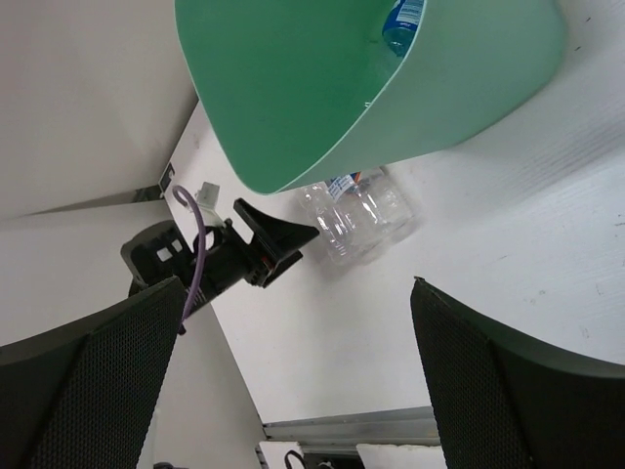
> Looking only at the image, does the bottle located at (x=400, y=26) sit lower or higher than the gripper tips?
higher
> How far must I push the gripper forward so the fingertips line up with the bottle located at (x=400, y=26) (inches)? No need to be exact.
approximately 14 inches
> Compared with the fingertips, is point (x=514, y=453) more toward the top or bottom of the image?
bottom
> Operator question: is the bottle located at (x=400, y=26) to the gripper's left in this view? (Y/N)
N
